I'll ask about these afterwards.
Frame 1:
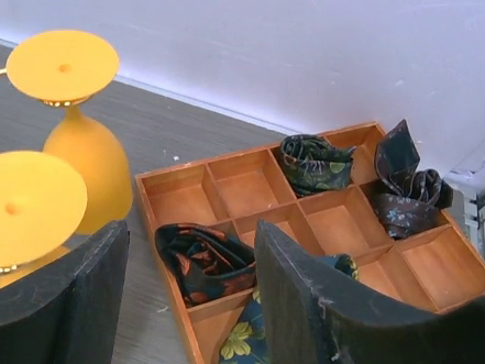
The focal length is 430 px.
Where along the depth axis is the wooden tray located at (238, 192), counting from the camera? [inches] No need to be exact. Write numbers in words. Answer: Twenty-two inches.
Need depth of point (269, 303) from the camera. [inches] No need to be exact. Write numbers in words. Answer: Five inches.
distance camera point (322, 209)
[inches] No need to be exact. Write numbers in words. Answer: Twenty-two inches.
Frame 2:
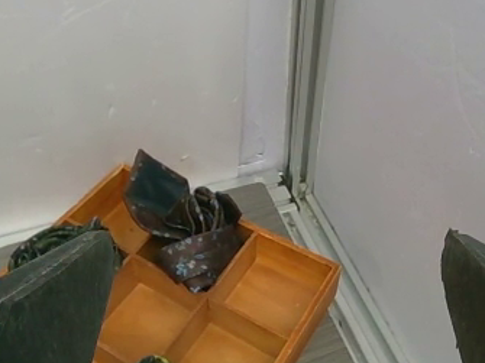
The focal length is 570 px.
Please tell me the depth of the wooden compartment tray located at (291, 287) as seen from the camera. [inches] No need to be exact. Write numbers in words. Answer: Twenty-two inches.
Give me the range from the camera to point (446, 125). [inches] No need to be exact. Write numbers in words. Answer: Sixteen inches.
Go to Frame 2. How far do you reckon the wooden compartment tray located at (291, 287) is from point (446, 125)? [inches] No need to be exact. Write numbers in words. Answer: Nine inches.
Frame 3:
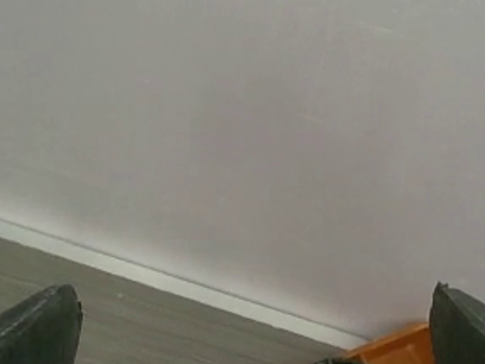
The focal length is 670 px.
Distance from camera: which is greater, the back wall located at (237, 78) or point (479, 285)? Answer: Point (479, 285).
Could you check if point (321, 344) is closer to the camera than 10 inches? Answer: Nope.
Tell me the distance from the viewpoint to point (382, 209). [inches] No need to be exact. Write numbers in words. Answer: Twenty-one inches.
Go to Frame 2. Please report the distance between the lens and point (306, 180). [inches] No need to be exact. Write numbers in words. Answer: Twenty-seven inches.
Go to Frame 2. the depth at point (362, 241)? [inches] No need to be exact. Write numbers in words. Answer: Twenty-three inches.
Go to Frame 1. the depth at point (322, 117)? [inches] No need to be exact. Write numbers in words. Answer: Twenty-five inches.
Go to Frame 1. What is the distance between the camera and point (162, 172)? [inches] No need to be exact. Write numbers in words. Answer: Twenty inches.
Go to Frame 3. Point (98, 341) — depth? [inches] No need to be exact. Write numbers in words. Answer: Twenty-three inches.
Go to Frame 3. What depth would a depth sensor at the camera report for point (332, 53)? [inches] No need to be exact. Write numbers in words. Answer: Eighteen inches.
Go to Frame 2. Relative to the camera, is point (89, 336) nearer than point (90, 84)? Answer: Yep.
